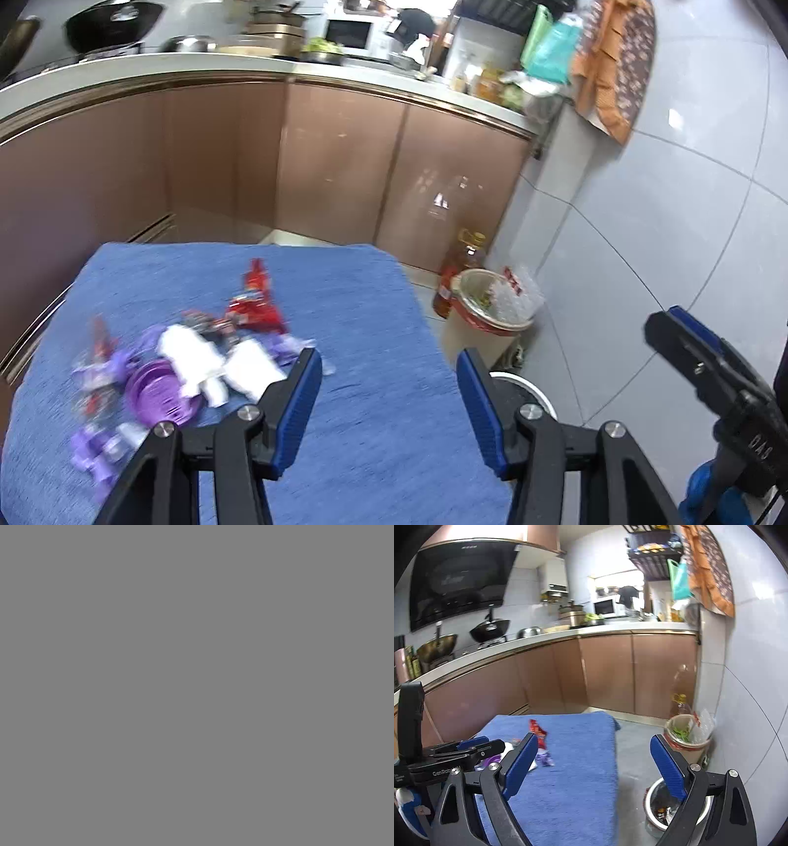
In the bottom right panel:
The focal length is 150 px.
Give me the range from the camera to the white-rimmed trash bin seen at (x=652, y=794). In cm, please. Looks like 42.8cm.
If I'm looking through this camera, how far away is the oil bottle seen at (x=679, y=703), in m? 0.873m, roughly.
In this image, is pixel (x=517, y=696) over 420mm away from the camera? Yes.
